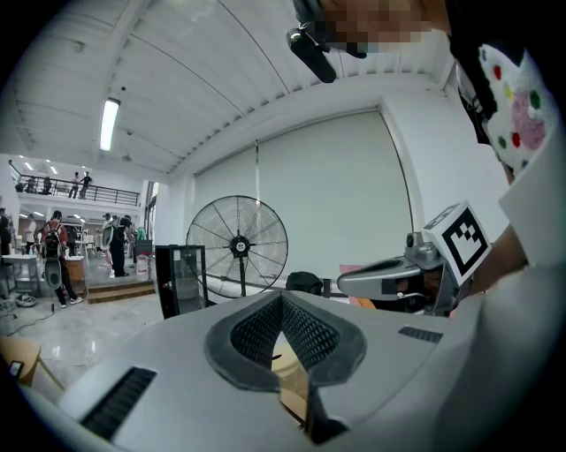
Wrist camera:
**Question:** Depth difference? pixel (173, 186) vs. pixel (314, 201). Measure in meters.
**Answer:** Approx. 1.30m

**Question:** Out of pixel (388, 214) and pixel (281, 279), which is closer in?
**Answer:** Pixel (388, 214)

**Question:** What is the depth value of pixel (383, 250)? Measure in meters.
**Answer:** Approx. 1.16m

